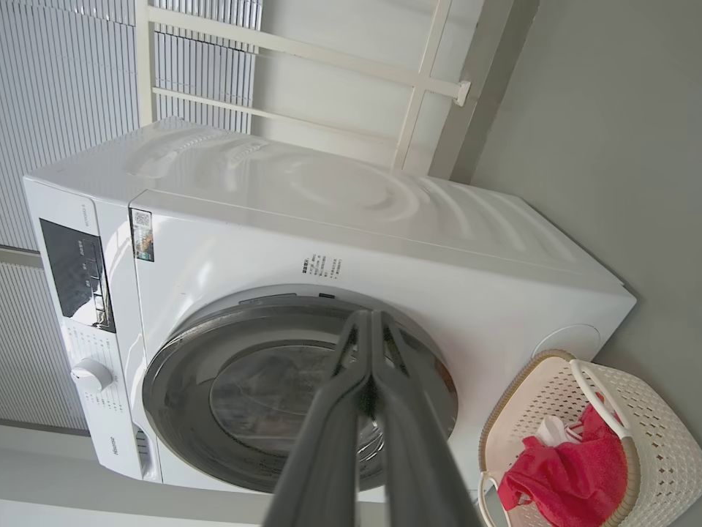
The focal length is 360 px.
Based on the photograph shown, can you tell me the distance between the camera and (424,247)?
1.618 ft

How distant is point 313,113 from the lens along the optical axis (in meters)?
1.301

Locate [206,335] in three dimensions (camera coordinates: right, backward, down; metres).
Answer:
(-0.181, -0.446, 0.091)

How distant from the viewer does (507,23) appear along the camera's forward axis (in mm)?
1034

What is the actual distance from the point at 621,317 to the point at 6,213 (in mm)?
1878

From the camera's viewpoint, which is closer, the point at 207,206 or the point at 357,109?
the point at 207,206

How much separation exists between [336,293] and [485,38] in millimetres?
1002

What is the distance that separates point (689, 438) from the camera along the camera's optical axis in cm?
39.0

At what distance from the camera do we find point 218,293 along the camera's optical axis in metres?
0.454

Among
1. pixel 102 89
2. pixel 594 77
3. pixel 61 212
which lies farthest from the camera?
pixel 102 89

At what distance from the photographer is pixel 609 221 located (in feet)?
1.966

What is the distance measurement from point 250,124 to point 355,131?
0.365 metres

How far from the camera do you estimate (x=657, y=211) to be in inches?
20.17

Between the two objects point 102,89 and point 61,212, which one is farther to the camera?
point 102,89

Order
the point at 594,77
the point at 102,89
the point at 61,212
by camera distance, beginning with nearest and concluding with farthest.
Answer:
the point at 61,212, the point at 594,77, the point at 102,89

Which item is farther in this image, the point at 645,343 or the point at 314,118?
the point at 314,118

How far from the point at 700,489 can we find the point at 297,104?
1.353 m

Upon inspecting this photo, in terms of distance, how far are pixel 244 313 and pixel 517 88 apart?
3.232 ft

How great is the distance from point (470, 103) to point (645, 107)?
61.8cm

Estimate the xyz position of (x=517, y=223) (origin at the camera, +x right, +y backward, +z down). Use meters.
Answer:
(0.320, -0.692, -0.076)

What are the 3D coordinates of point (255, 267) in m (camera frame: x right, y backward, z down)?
(-0.118, -0.444, 0.006)

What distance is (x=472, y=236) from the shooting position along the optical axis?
578 mm

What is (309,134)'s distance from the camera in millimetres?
1318
